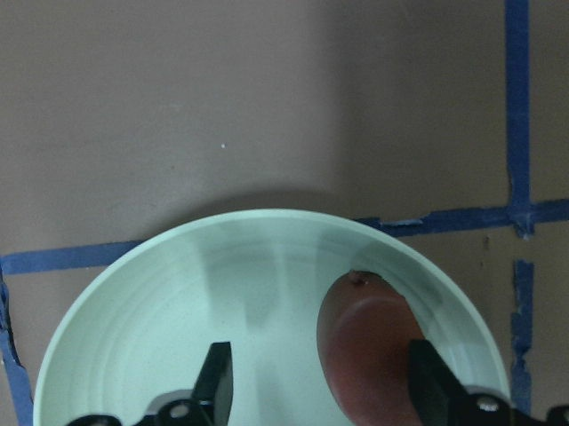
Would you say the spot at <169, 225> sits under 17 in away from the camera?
Yes.
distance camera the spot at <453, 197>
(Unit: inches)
7.2 in, roughly.
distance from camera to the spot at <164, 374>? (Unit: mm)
Depth: 191 mm.
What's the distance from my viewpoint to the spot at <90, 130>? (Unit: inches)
It's roughly 6.9 in from the lens.
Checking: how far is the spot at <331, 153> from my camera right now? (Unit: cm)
Approximately 17.8 cm.
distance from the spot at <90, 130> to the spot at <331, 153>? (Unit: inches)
They're about 4.1 in apart.
